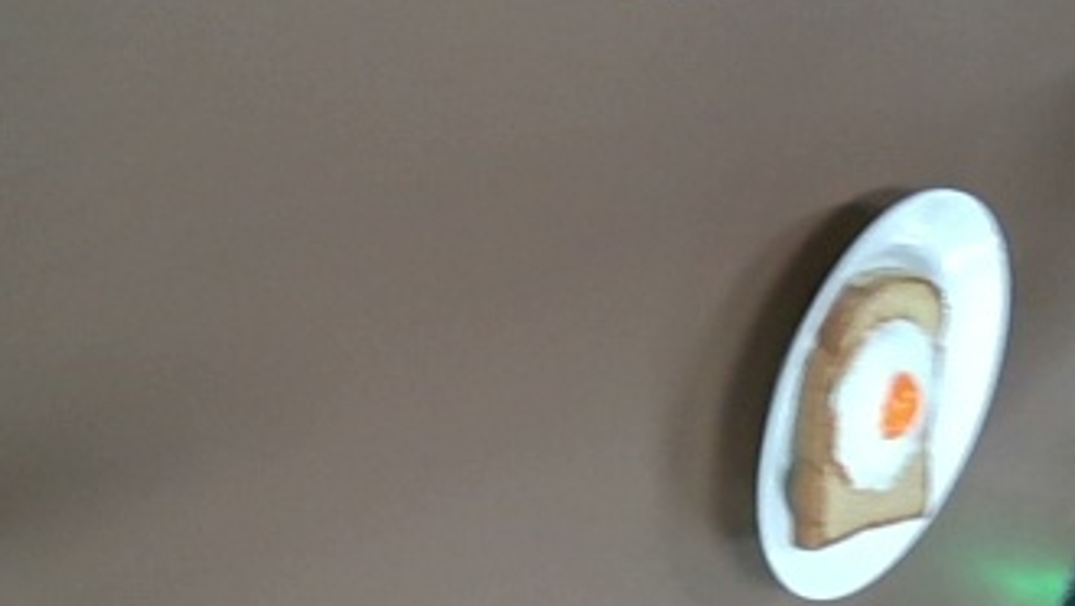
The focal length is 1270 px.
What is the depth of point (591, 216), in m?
0.478
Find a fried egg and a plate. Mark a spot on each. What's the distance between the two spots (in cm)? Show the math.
Fried egg: at (884, 386), depth ≈ 64.2 cm
Plate: at (943, 239), depth ≈ 64.8 cm
Offset in the image plane ≈ 8.2 cm
Depth offset = 64.8 - 64.2 = 0.6 cm
Total distance = √(offset in the image plane² + depth offset²) = √(8.2² + 0.6²) = 8.2 cm
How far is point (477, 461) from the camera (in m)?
0.476
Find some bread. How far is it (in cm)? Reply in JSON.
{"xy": [835, 509], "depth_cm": 63.8}
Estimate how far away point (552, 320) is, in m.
0.480
